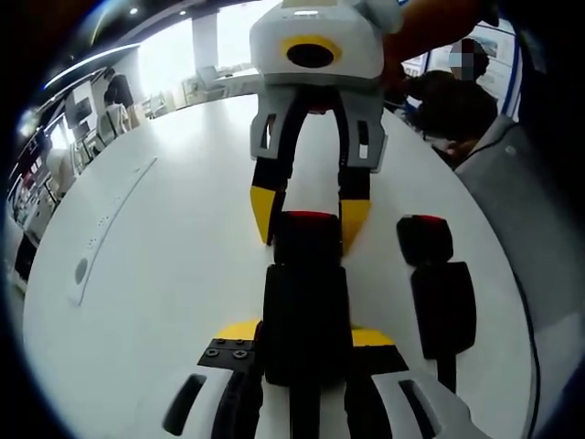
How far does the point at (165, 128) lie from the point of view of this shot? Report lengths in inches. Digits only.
15.9
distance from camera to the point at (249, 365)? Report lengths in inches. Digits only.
2.5
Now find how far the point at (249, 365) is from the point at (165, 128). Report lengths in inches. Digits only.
24.9
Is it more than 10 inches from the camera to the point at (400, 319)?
No.
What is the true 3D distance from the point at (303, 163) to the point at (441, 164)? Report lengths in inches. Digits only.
10.8
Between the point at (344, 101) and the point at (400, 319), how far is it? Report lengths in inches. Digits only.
6.6
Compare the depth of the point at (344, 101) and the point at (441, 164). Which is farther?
point at (441, 164)
